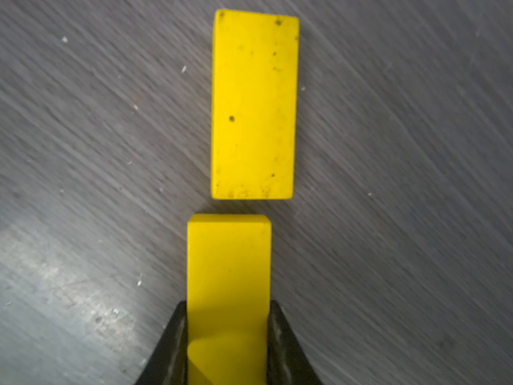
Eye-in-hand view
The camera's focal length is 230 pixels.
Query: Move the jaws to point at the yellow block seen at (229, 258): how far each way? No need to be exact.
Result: 2 millimeters left, 29 millimeters up.
